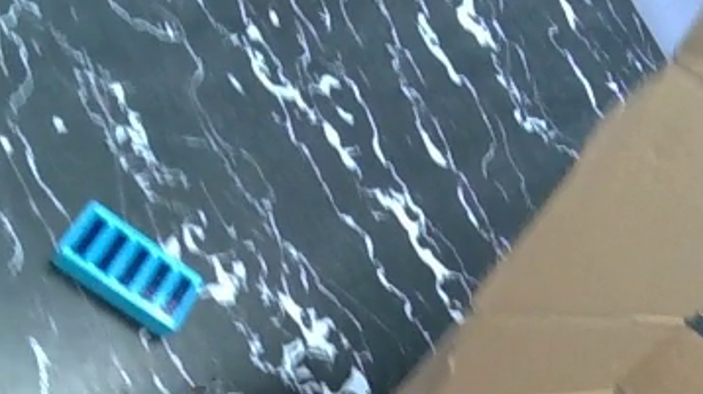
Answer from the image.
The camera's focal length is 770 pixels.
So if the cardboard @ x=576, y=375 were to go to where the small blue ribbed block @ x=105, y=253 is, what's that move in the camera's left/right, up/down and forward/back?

20.0 cm to the left / 5.2 cm up / 1.0 cm back

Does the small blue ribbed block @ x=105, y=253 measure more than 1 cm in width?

yes

